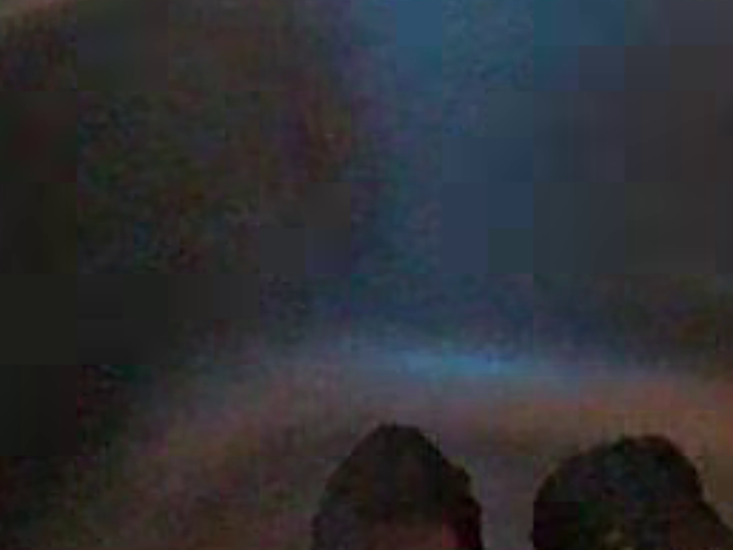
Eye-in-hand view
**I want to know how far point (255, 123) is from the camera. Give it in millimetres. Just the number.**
373

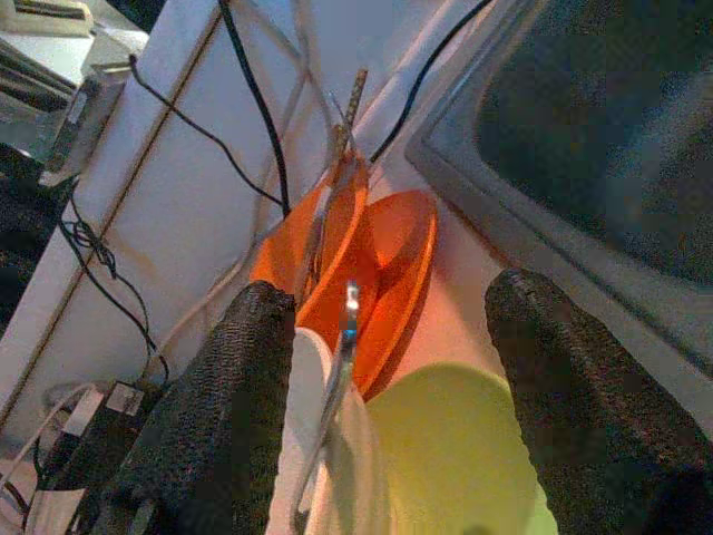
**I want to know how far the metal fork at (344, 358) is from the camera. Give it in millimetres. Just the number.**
103

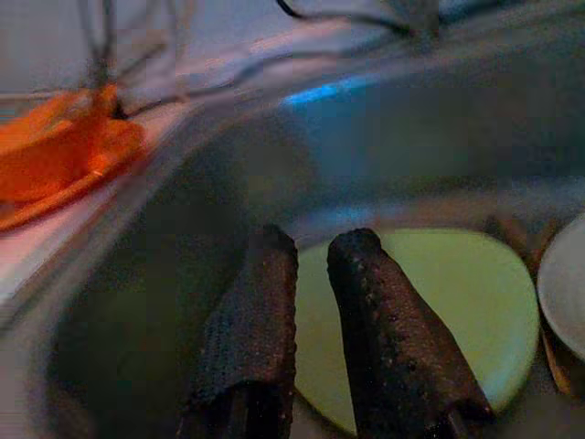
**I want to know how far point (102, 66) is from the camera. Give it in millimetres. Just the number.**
452

